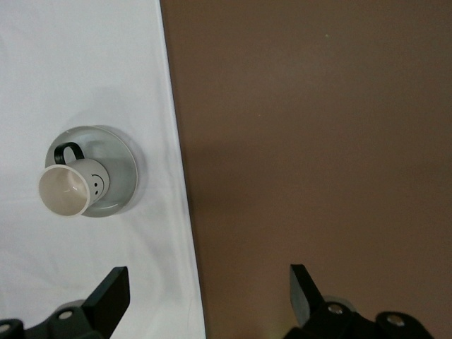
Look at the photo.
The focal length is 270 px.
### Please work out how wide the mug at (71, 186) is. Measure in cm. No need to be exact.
9 centimeters

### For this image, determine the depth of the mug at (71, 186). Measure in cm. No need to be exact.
55 centimeters

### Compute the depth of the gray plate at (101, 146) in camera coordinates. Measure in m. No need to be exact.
0.53 meters

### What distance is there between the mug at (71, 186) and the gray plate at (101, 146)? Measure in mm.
107 millimeters

